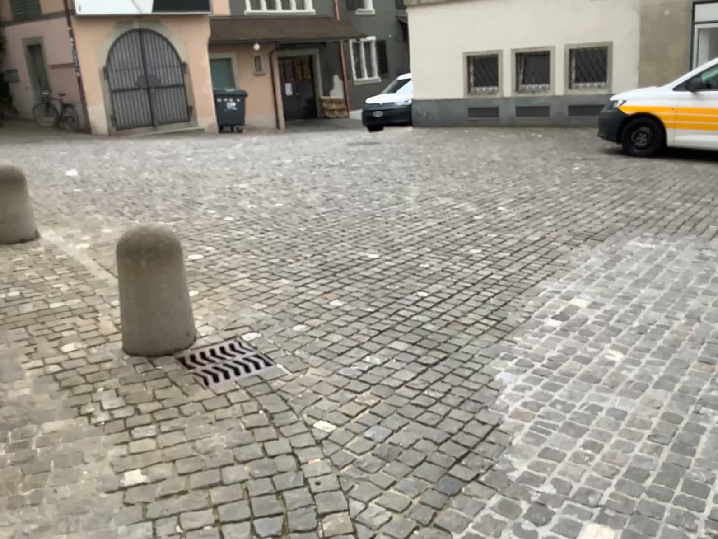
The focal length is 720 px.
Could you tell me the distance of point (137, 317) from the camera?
383cm

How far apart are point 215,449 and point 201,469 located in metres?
0.15

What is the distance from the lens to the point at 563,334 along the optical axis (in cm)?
415

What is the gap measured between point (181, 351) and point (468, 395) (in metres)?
1.57

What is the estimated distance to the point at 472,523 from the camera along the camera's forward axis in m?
2.42

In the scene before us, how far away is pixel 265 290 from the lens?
4.81 metres

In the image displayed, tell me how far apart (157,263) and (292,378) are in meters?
0.99

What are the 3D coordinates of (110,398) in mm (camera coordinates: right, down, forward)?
(-1155, 599, 3362)

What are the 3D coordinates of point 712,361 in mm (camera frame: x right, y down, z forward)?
(1888, 490, 3808)

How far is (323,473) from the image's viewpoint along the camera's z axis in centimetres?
271

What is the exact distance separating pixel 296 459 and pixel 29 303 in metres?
2.76

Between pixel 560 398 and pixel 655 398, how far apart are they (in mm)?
451

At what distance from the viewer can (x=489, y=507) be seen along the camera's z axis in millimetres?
2514

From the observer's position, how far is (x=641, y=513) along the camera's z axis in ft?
8.16

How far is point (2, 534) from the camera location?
7.83 feet

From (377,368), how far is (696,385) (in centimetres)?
156

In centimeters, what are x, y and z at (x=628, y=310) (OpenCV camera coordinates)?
(174, 27, 463)

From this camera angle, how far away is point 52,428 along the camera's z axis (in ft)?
10.1
